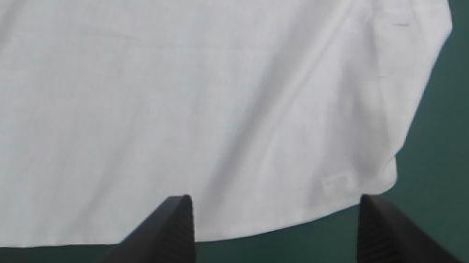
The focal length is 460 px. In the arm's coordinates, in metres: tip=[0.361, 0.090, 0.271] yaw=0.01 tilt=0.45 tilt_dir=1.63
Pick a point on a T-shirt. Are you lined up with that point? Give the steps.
T-shirt: pixel (232, 55)
Where the gripper would land: (274, 179)
Error right in the picture ≈ -0.030 m
Error up in the picture ≈ 0.084 m
Picture right, in the arm's axes = (cos(yaw), sin(yaw)) = (cos(0.01), sin(0.01)) = (1.000, 0.010)
Picture up, in the arm's axes = (-sin(yaw), cos(yaw)) = (-0.010, 1.000)
Move = error right * picture right + error up * picture up = -0.030 * (1.000, 0.010) + 0.084 * (-0.010, 1.000) = (-0.031, 0.084) m
Target = tip + move = (0.361, 0.090) + (-0.031, 0.084) = (0.330, 0.174) m
Length of the move = sqrt((-0.031)^2 + 0.084^2) = 0.090 m
Lined up (within 0.02 m)? 0.090 >= 0.02, so no
